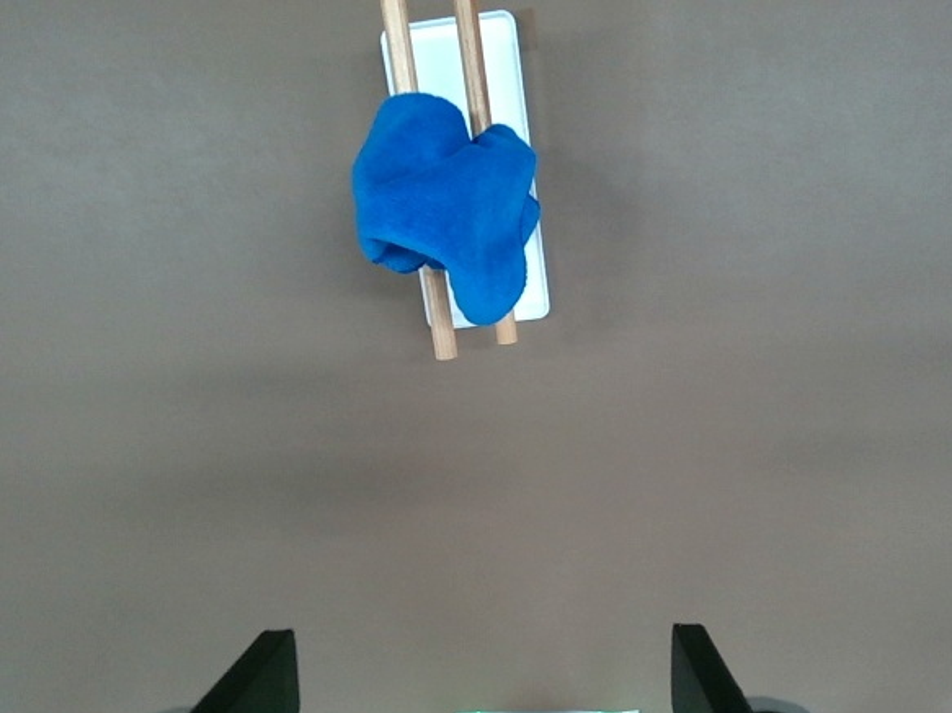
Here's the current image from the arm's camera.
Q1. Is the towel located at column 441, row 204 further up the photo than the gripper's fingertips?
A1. yes

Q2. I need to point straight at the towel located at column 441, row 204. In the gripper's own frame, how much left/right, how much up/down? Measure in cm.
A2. left 3.5 cm, up 14.8 cm

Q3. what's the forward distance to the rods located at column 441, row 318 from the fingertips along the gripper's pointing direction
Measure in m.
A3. 0.265 m

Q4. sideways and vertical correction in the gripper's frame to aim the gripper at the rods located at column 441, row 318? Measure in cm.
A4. left 4.7 cm, up 9.2 cm

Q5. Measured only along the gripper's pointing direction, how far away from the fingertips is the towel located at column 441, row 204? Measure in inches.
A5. 7.0 in

